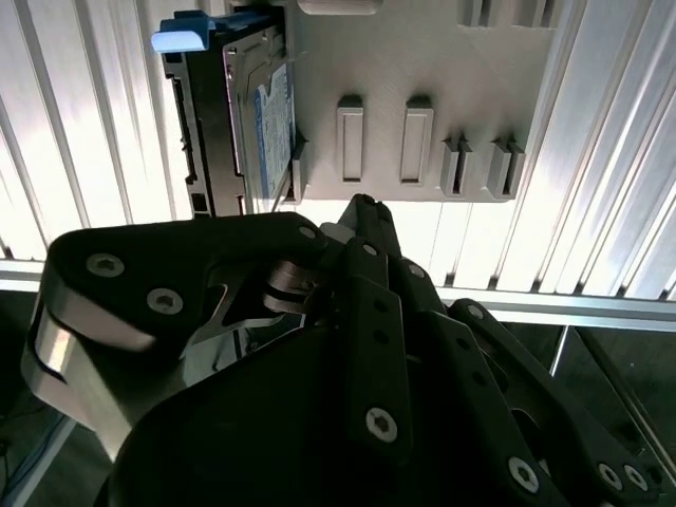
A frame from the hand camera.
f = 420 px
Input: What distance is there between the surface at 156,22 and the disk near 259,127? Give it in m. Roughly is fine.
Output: Around 0.15 metres.
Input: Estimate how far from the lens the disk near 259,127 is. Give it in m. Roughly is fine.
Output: The camera is 0.19 metres from the disk near 259,127.
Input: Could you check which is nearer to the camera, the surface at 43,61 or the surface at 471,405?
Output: the surface at 471,405
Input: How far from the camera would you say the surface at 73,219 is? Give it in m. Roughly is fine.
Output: Estimated at 0.35 metres.
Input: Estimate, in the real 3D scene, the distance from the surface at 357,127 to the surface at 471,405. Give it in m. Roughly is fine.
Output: ~0.24 metres
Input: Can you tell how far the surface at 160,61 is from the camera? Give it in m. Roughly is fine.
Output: It's about 0.29 metres away.
